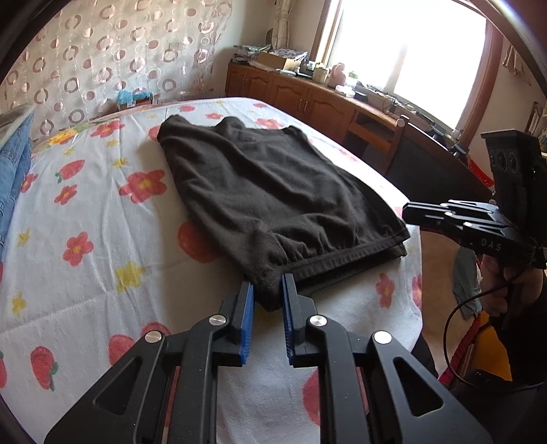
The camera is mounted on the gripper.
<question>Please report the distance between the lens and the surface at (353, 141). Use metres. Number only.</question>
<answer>1.28</answer>
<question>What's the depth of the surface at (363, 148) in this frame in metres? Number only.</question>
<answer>1.31</answer>
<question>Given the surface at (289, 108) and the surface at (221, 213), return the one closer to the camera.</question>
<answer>surface at (221, 213)</answer>
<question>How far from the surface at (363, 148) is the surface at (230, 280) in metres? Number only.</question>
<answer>1.48</answer>
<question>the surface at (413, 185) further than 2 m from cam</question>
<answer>no</answer>
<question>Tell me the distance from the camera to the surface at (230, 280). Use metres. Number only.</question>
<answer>0.15</answer>
